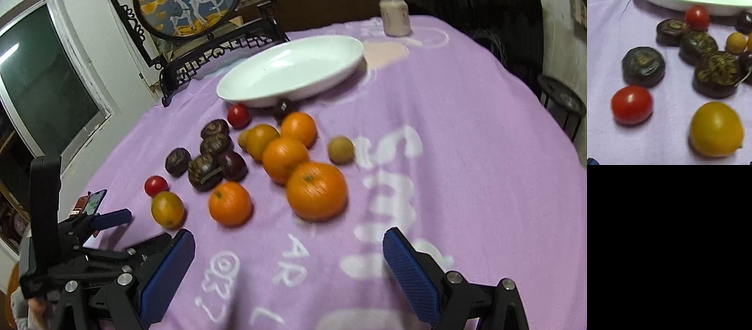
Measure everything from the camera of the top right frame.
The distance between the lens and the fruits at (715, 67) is 14.4 centimeters.
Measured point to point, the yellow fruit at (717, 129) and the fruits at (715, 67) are 6.0 centimeters apart.
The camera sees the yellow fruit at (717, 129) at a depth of 10.6 centimeters.
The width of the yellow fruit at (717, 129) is 3.6 centimeters.
